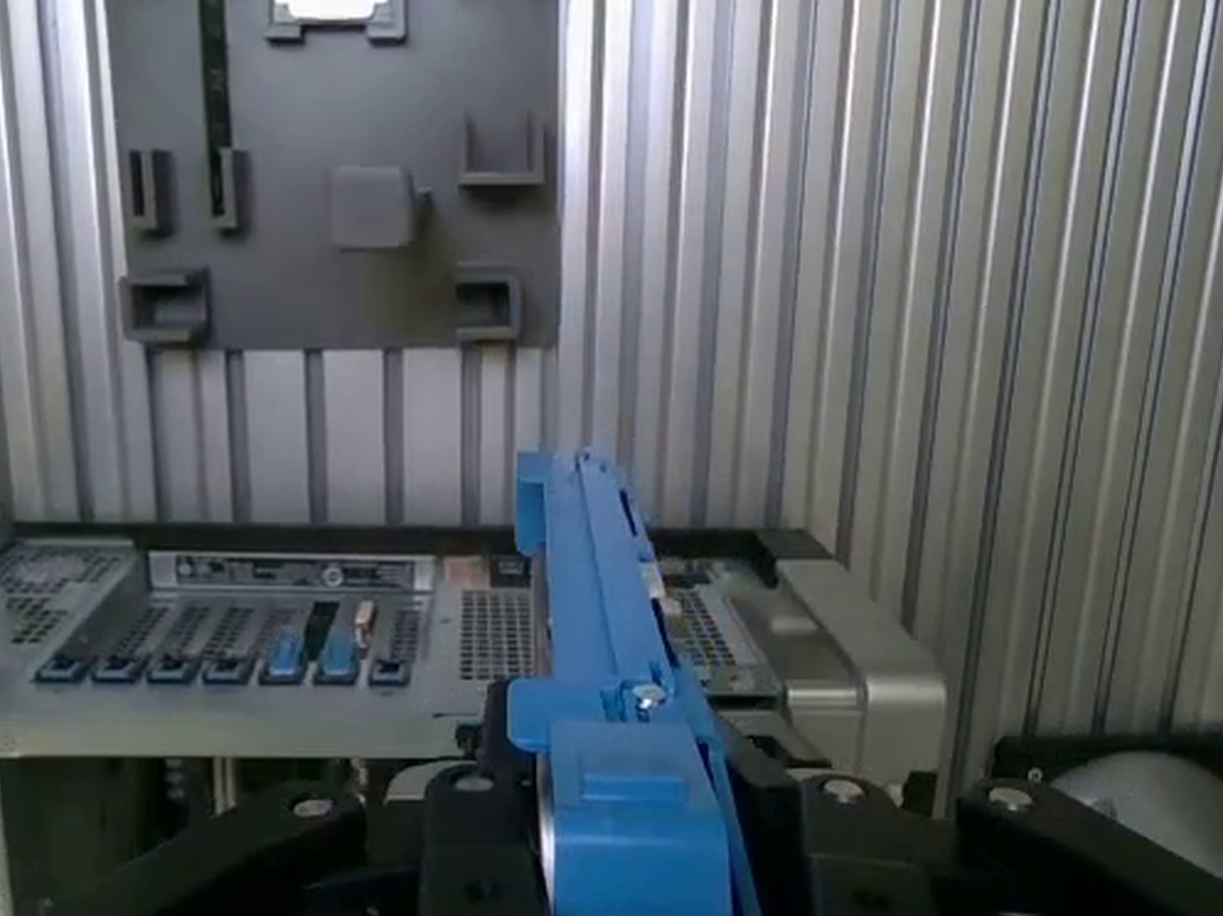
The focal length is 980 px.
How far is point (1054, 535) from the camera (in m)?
0.525
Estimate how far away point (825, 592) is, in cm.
42.6
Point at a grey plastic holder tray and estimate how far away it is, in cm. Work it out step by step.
Location: (333, 40)
Opposite edges: (113, 108), (556, 104)
Apparent span = √((556 - 113)² + (108 - 104)²) = 443 px
Real span ≈ 20.7 cm
Depth = focal length · real span / apparent span = 980 · 20.7 / 443 = 45.8 cm
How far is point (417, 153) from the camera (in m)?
0.464
